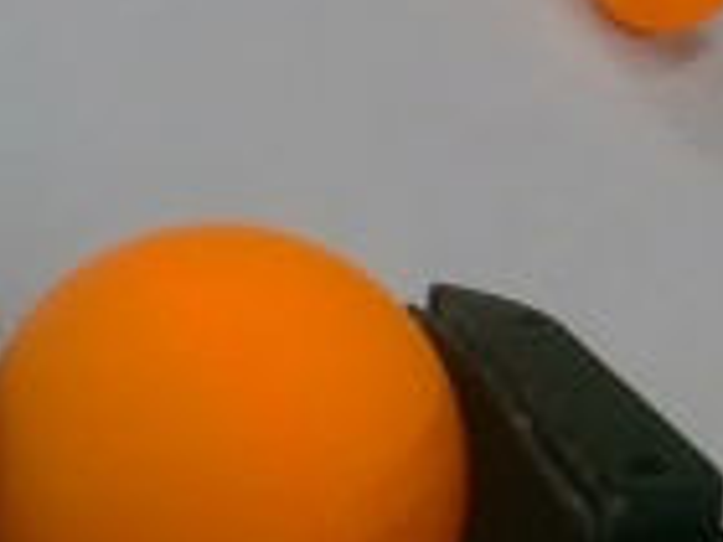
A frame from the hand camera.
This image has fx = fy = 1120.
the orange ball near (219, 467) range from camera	67 millimeters.
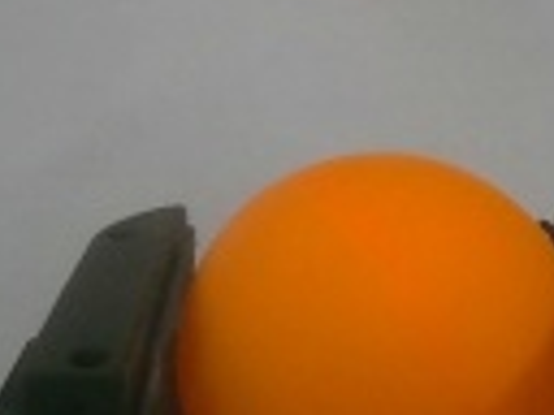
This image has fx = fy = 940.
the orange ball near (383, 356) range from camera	68 millimeters.
